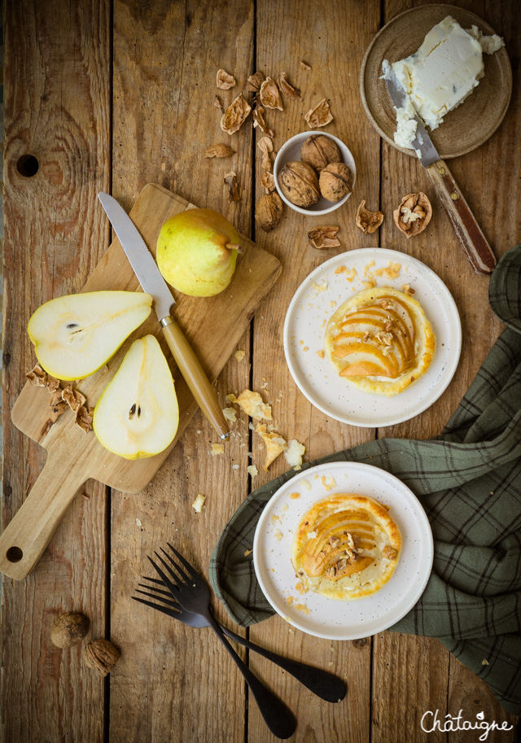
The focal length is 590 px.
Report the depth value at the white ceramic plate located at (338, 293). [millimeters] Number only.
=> 505
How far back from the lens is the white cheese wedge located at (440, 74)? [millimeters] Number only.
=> 470
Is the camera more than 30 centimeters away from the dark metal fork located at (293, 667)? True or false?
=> true
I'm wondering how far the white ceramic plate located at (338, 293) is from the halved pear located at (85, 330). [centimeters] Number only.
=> 21.2
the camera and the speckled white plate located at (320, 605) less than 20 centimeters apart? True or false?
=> false
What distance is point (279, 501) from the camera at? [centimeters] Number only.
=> 49.9
